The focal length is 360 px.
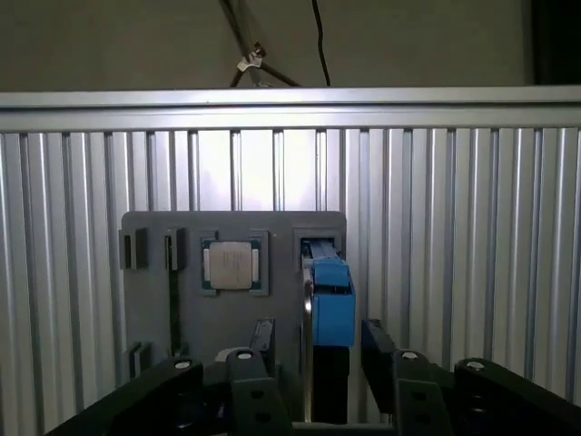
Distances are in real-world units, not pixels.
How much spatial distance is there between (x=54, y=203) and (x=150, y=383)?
30.8cm

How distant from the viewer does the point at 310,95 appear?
1.054ft

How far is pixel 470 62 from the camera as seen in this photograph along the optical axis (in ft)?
3.41

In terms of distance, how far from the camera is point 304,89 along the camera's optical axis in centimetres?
32.1

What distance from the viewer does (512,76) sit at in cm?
103.9

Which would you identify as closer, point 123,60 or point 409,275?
point 409,275

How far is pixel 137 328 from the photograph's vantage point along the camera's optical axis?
33.4 centimetres

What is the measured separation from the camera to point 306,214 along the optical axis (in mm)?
323

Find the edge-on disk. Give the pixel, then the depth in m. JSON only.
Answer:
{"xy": [308, 349], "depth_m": 0.184}

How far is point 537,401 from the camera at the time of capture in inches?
3.44

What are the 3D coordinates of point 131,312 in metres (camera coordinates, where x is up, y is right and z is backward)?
(-0.084, -0.149, -0.333)

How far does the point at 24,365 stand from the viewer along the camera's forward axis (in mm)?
345

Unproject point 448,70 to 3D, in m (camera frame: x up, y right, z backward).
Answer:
(0.445, 0.459, -1.041)

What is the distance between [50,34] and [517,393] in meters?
1.40

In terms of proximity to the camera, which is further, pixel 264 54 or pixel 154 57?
pixel 154 57

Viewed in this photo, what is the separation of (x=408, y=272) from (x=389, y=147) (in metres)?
0.12

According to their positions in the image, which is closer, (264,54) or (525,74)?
(264,54)

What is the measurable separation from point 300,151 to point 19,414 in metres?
0.37
